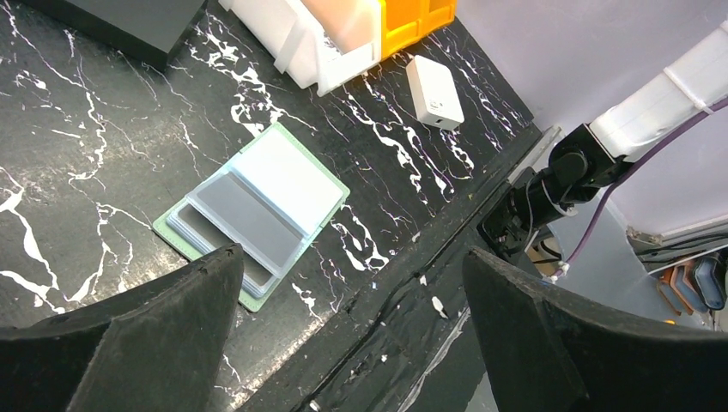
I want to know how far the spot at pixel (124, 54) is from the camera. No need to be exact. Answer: About 32 centimeters.
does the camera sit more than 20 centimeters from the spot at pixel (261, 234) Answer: Yes.
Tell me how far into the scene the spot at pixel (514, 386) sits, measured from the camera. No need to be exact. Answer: About 10 centimeters.
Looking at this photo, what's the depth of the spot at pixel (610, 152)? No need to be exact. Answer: About 41 centimeters.
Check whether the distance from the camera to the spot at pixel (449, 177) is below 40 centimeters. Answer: No.
